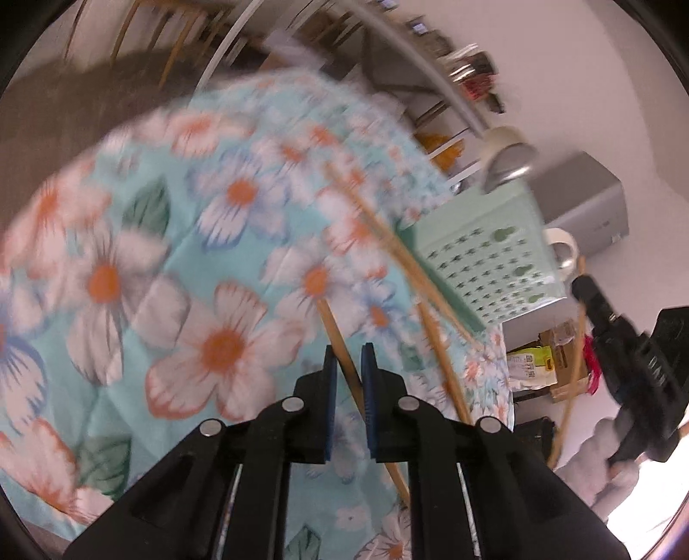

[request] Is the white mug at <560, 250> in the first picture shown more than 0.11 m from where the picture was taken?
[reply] Yes.
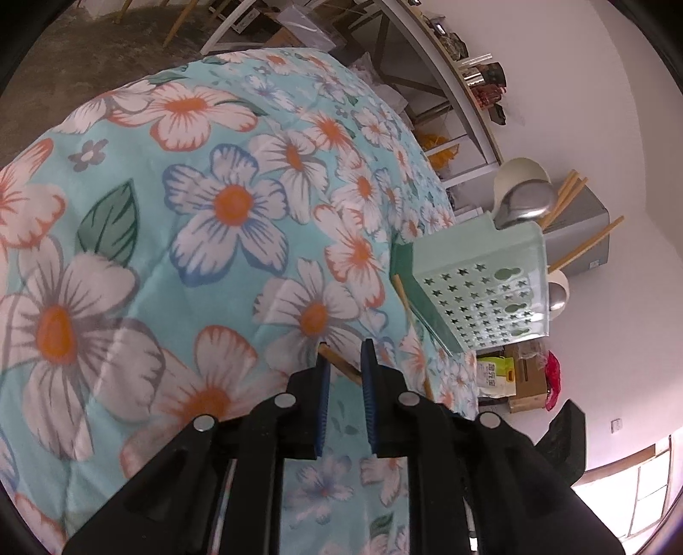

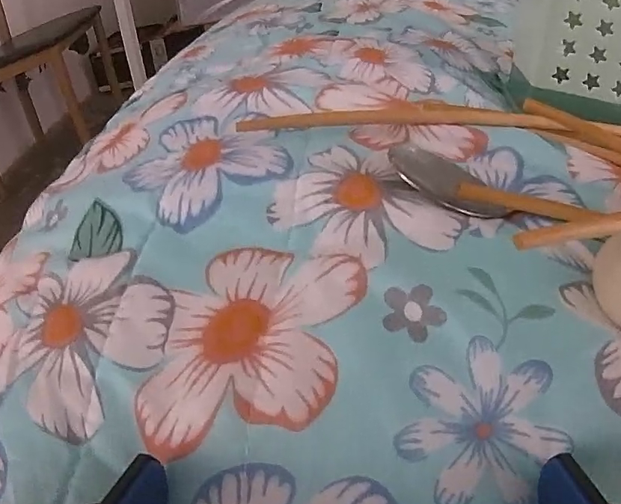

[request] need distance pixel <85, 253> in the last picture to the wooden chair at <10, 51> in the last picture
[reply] 1.237 m
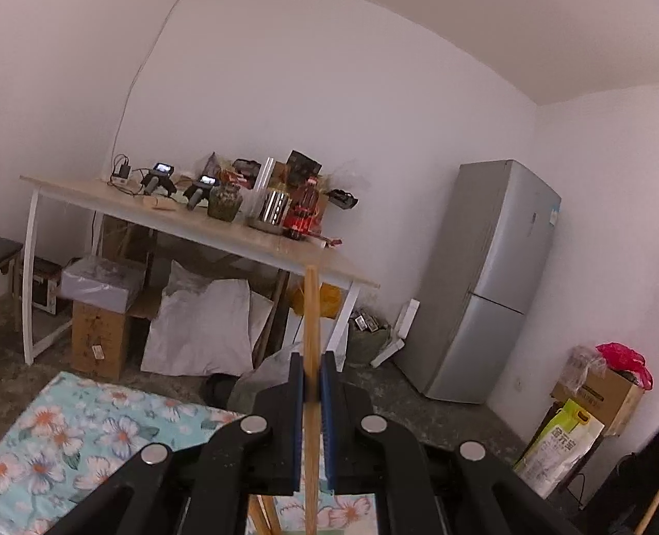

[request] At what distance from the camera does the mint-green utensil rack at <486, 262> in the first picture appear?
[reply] About 0.237 m from the camera.
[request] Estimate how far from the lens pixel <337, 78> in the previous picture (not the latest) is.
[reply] Somewhere near 0.223 m.
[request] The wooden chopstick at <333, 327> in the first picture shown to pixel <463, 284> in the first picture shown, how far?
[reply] Around 0.186 m.
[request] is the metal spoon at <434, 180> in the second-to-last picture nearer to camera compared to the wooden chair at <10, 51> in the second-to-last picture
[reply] Yes.
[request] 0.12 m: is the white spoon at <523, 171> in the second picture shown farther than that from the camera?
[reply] Yes.
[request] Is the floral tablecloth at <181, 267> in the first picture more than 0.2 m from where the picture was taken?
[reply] No.
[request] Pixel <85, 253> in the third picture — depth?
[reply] 0.157 m from the camera.
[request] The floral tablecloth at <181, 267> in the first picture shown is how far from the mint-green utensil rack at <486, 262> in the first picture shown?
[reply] Roughly 0.254 m in a straight line.
